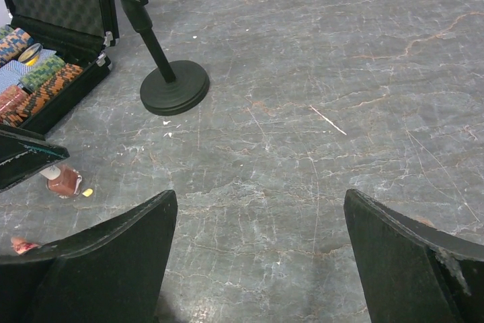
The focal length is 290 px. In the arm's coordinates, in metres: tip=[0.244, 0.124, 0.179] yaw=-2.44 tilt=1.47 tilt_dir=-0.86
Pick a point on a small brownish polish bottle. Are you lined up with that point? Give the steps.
Small brownish polish bottle: at (64, 177)
Spot straight below the gripper: (287, 272)
Error right in the picture ≈ -0.270 m
Error up in the picture ≈ 0.114 m
Picture right, in the arm's axes = (cos(yaw), sin(yaw)) = (cos(-2.44), sin(-2.44)) = (-0.764, -0.645)
Picture up, in the arm's axes = (-sin(yaw), cos(yaw)) = (0.645, -0.764)
Move = error right · picture right + error up · picture up = -0.270 · (-0.764, -0.645) + 0.114 · (0.645, -0.764) = (0.280, 0.087) m
New position = tip + move = (0.244, 0.124) + (0.280, 0.087) = (0.524, 0.211) m
Length of the move = √(0.280² + 0.087²) = 0.293 m
Lined up (within 0.02 m)? 0.293 ≥ 0.02, so no
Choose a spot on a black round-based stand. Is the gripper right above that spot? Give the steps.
Black round-based stand: at (175, 87)
Spot straight below the gripper: (287, 272)
Error right in the picture ≈ -0.154 m
Error up in the picture ≈ 0.268 m
Picture right, in the arm's axes = (cos(yaw), sin(yaw)) = (cos(-2.44), sin(-2.44)) = (-0.764, -0.645)
Picture up, in the arm's axes = (-sin(yaw), cos(yaw)) = (0.645, -0.764)
Move = error right · picture right + error up · picture up = -0.154 · (-0.764, -0.645) + 0.268 · (0.645, -0.764) = (0.291, -0.105) m
New position = tip + move = (0.244, 0.124) + (0.291, -0.105) = (0.535, 0.019) m
Length of the move = √(0.291² + (-0.105)²) = 0.309 m
Lined up (within 0.02 m)? 0.309 ≥ 0.02, so no
